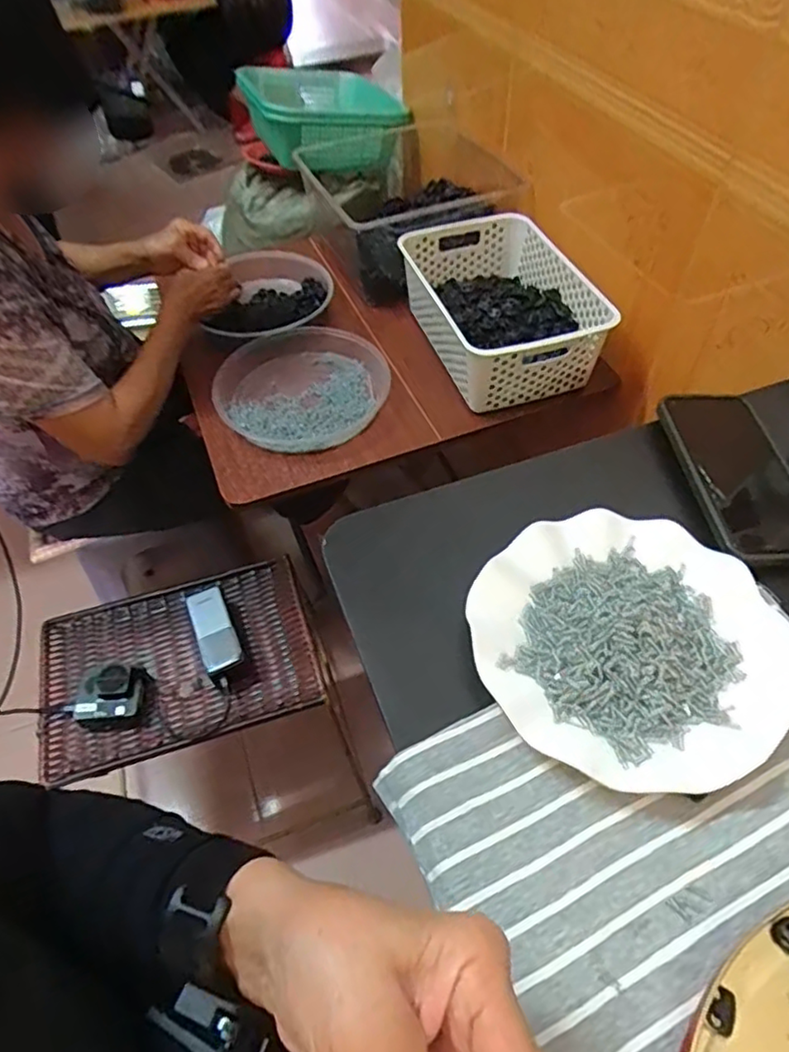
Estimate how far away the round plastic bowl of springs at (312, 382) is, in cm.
86.2
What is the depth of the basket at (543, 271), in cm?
88.1
